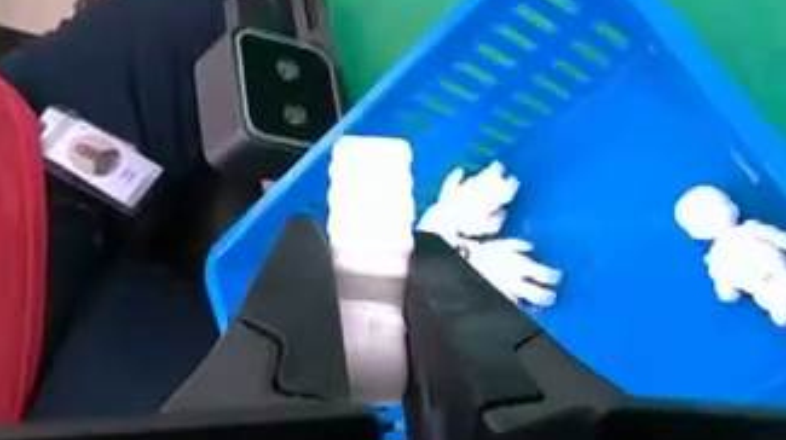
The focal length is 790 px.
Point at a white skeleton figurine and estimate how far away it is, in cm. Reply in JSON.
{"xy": [750, 267], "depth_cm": 17.4}
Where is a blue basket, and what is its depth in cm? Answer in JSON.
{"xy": [562, 83], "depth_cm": 21.7}
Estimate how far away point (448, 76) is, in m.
0.206
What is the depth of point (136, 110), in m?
0.628
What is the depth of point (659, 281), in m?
0.198
